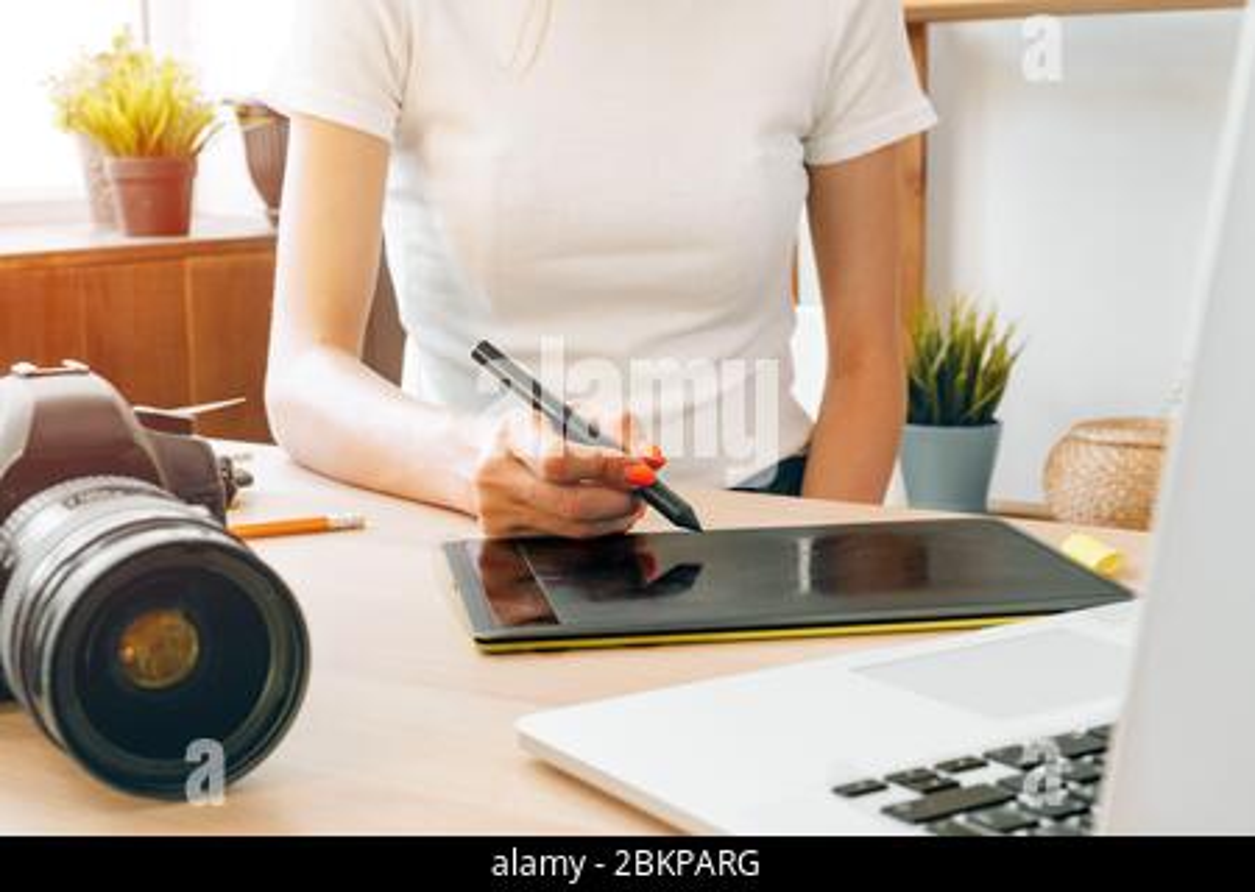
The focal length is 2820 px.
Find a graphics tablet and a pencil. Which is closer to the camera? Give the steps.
Graphics tablet: pixel (762, 586), depth ≈ 112.9 cm
Pencil: pixel (299, 525), depth ≈ 124.3 cm
Comparison: 112.9 < 124.3
Answer: graphics tablet
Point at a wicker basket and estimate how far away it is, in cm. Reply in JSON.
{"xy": [1108, 472], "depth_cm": 252.9}
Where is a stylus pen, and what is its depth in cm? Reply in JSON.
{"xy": [578, 430], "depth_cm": 124.3}
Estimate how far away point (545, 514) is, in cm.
120.0
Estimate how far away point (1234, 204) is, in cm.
74.6
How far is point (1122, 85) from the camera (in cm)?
268.0
